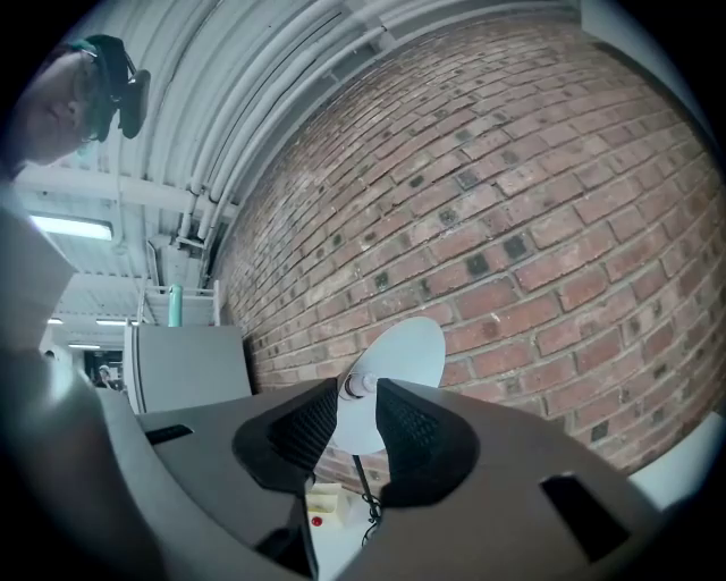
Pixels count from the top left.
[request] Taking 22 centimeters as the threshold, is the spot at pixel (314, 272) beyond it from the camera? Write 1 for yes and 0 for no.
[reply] 1
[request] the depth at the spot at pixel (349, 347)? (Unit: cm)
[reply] 44.3 centimeters
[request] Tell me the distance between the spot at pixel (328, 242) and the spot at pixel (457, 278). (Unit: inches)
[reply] 14.9 inches
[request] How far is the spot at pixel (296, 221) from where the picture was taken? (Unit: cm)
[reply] 63.1 centimeters
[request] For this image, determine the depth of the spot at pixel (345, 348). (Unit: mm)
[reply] 451 millimeters
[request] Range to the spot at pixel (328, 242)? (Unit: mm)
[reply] 516 millimeters
